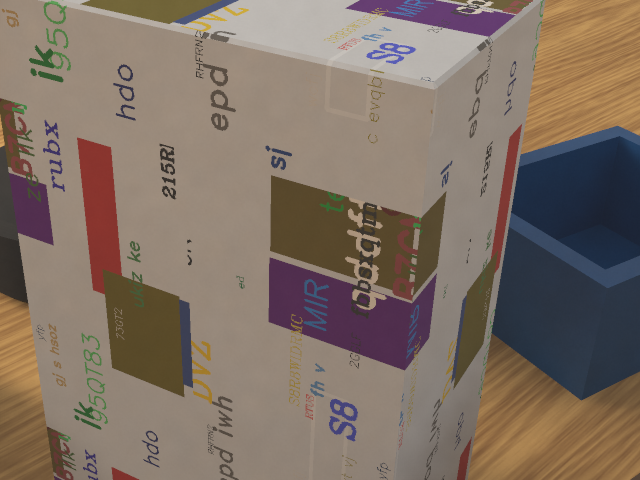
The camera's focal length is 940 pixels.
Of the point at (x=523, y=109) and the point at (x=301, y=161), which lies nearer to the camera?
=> the point at (x=301, y=161)
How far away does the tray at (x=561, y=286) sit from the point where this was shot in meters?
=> approx. 0.317 meters
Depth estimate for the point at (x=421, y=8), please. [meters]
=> approx. 0.191 meters
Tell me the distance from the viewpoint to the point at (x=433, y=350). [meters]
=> approx. 0.201 meters
